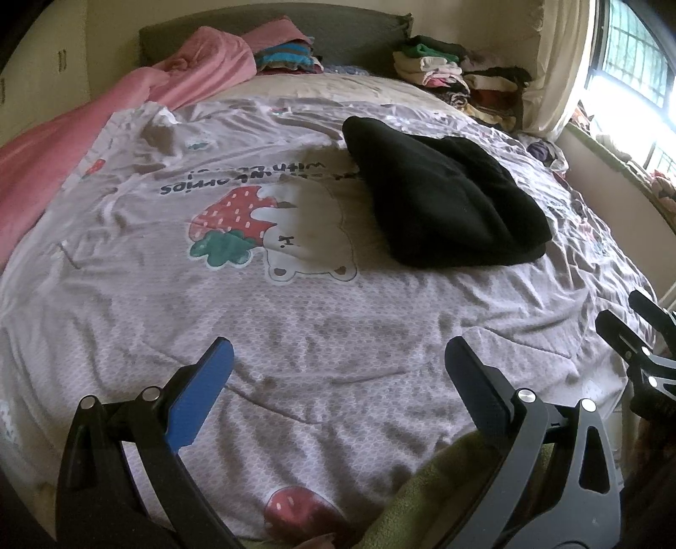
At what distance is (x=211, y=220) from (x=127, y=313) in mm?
120

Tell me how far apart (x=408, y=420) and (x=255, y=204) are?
0.767 ft

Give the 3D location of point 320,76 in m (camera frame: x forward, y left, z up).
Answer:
(1.185, 0.099, 1.099)

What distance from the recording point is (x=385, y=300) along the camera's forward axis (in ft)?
0.616

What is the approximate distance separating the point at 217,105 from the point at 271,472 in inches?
29.91

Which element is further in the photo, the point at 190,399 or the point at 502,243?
the point at 502,243

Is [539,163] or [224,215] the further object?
[539,163]

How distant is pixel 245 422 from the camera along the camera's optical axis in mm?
125

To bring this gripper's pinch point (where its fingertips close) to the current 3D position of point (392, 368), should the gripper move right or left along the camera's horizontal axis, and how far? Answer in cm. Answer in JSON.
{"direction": "right", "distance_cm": 3.5}

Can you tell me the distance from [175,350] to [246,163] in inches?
10.12

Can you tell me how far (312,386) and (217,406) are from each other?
6.0 centimetres

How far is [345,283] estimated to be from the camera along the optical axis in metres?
0.195

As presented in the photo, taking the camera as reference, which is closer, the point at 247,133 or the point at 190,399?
the point at 190,399

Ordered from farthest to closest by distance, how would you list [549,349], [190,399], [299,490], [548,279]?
[548,279] → [549,349] → [299,490] → [190,399]

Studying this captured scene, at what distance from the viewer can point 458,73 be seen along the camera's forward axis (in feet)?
3.979

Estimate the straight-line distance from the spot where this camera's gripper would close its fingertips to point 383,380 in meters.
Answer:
0.049

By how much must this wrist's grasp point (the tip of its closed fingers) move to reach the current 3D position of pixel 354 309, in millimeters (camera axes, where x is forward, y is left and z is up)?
(49, -12, 7)

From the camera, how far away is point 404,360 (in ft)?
0.519

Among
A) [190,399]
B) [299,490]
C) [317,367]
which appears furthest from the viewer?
[317,367]

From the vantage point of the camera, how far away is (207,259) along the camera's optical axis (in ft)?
0.635

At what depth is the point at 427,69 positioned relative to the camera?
1223 millimetres

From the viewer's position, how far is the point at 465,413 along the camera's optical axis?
0.140 meters

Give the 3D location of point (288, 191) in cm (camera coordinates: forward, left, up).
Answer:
(27.1, 5.3, 8.4)

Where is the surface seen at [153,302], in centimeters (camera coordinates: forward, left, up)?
(15.8, 13.7, -2.5)

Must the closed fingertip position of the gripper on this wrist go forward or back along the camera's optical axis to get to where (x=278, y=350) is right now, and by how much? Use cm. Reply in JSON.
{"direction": "forward", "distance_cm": 2.2}

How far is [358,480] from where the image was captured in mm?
109

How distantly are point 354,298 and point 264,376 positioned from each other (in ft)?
0.272
